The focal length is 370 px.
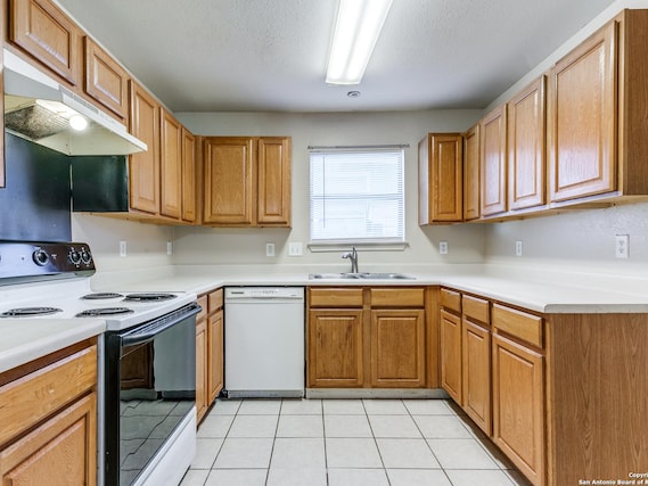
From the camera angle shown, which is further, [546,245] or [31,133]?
[546,245]

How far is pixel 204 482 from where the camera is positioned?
69.3 inches

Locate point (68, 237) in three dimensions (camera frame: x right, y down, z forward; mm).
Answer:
(-1358, -30, 1917)

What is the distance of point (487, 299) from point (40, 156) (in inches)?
94.7

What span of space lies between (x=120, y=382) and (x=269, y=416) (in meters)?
1.45

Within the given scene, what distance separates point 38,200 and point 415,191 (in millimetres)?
2794

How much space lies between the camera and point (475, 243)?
3.43 meters

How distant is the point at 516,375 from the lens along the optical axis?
1.76m

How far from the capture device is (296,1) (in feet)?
6.06

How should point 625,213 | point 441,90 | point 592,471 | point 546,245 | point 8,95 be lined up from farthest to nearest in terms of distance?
1. point 441,90
2. point 546,245
3. point 625,213
4. point 592,471
5. point 8,95

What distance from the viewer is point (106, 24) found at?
2011 millimetres

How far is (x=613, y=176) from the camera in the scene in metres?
1.55

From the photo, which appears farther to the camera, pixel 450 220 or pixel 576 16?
pixel 450 220

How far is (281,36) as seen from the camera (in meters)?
2.15

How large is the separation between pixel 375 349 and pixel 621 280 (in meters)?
1.51

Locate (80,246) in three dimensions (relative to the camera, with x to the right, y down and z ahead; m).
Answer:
(-1.31, 0.02, 1.94)

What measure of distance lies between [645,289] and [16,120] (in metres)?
2.84

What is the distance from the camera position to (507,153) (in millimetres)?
2404

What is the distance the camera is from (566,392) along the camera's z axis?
1513 mm

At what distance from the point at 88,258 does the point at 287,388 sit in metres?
1.60

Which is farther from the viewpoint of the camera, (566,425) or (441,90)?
(441,90)

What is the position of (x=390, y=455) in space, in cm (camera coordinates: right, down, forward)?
(35, 115, 201)

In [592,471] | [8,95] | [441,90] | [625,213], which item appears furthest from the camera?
[441,90]
